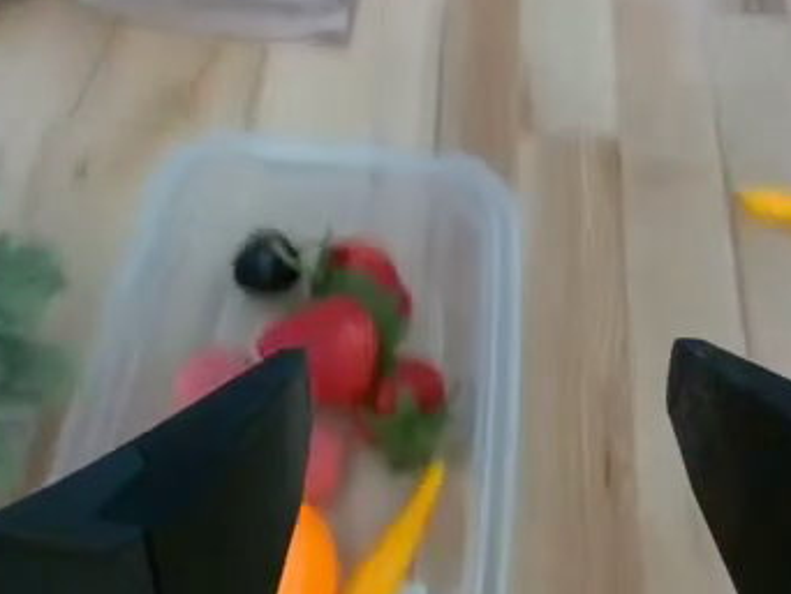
The gripper's remaining advance to be level with the red strawberry @ (331,329) is 0.110 meters.
The red strawberry @ (331,329) lies to the gripper's left.
